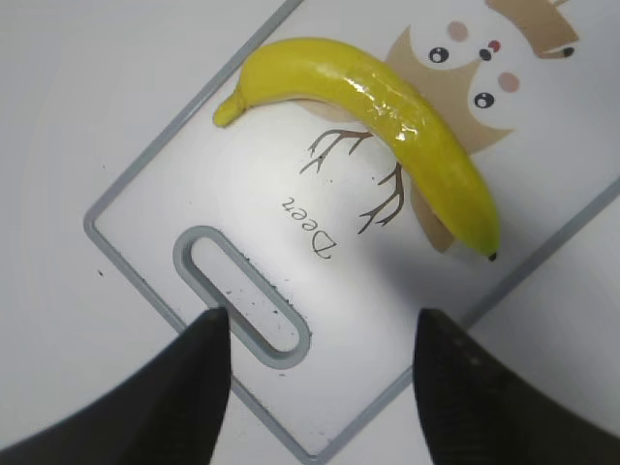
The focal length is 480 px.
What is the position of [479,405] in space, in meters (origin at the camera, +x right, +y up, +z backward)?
(0.027, -0.031, -0.078)

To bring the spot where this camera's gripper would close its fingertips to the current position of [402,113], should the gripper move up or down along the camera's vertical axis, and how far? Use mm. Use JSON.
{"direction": "up", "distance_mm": 89}

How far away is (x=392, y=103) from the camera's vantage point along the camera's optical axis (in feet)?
0.828

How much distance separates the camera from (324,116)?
0.291 m

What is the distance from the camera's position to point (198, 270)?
310 mm

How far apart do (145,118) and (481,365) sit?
0.899 ft

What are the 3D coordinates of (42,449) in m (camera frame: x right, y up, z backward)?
(-0.035, -0.031, -0.063)

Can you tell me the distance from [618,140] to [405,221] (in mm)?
128

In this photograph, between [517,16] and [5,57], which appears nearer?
[517,16]

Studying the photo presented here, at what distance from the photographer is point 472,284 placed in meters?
0.290

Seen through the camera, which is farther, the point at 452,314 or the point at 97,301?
the point at 97,301

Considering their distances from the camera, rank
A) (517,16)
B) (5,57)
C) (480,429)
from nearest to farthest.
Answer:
(480,429)
(517,16)
(5,57)

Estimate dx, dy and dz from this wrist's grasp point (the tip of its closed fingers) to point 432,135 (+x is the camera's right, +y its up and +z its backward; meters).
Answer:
(0.062, 0.077, -0.132)

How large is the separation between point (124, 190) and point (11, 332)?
0.131m

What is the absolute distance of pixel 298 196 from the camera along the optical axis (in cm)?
29.6

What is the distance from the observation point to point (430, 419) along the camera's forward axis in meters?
0.106

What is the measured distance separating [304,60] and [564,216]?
175 mm

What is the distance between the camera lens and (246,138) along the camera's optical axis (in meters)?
0.297

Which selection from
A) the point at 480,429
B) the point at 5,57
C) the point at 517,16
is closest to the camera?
the point at 480,429

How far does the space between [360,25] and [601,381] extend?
0.258 metres

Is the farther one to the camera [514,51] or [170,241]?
[170,241]

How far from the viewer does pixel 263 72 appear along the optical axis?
0.267 meters

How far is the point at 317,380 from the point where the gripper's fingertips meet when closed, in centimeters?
19.6

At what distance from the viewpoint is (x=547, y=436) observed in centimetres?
6.7

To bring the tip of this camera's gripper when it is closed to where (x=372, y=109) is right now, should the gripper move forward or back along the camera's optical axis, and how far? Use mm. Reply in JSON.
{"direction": "forward", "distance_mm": 136}

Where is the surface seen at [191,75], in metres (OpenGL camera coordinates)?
(-0.075, 0.088, -0.302)

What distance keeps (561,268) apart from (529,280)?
20mm
